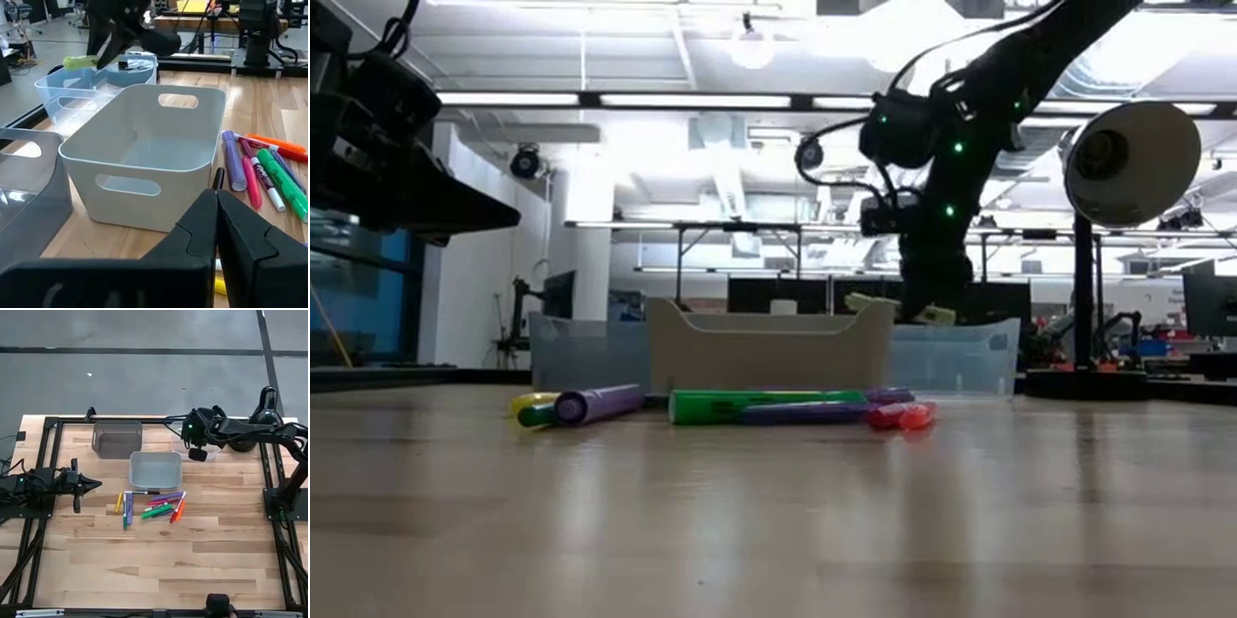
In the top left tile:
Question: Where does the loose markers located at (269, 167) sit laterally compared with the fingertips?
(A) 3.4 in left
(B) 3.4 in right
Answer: (B)

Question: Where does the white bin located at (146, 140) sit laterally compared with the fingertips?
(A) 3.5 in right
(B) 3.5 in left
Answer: (B)

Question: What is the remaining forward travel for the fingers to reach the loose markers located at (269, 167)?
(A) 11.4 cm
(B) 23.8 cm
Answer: (B)

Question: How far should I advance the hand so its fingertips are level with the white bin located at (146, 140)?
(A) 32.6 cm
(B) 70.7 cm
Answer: (A)

